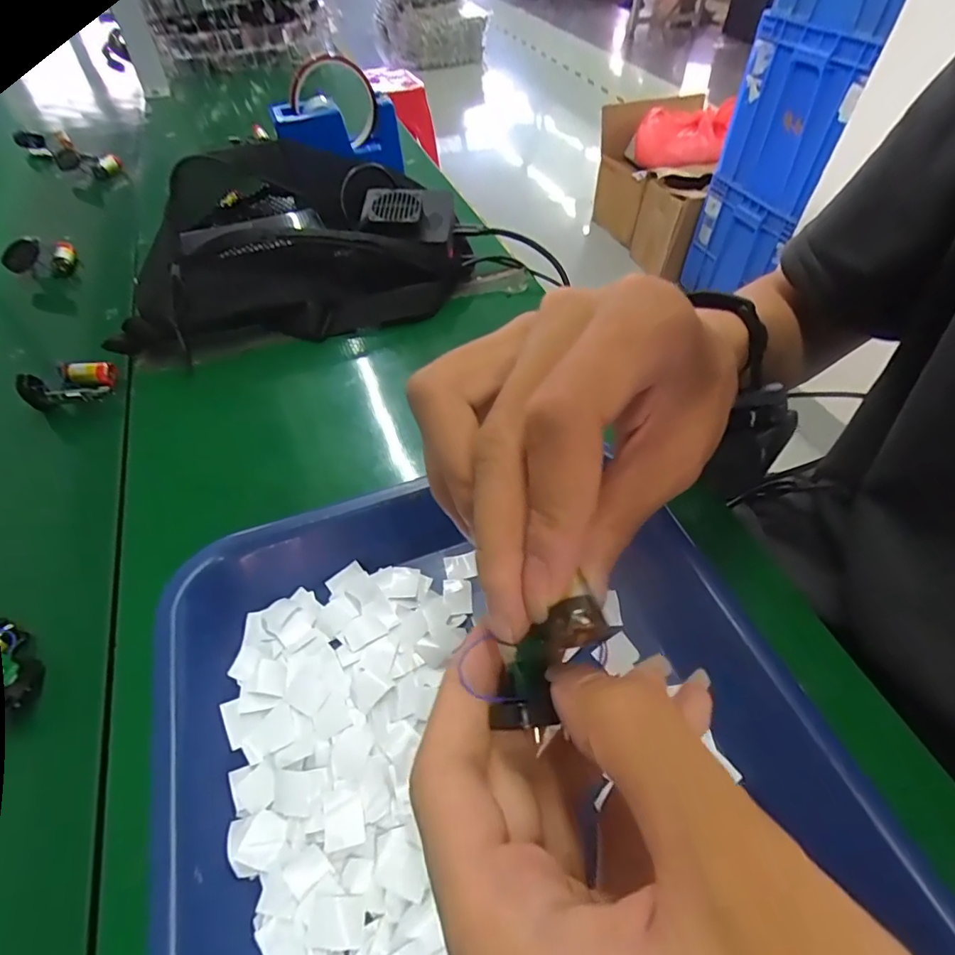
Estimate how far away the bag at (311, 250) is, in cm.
44.5
